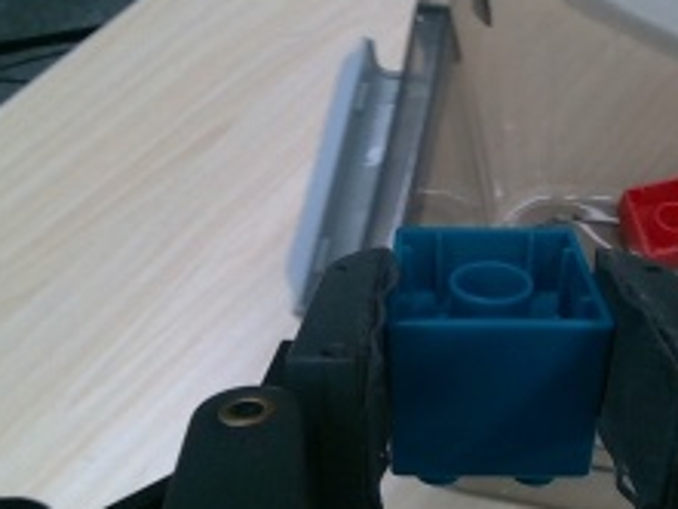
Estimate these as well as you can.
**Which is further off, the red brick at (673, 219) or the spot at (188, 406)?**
spot at (188, 406)

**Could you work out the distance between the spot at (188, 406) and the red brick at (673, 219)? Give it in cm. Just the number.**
22.1

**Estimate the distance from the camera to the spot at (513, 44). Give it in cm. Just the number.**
22.2

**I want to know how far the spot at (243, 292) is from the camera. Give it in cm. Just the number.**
31.6

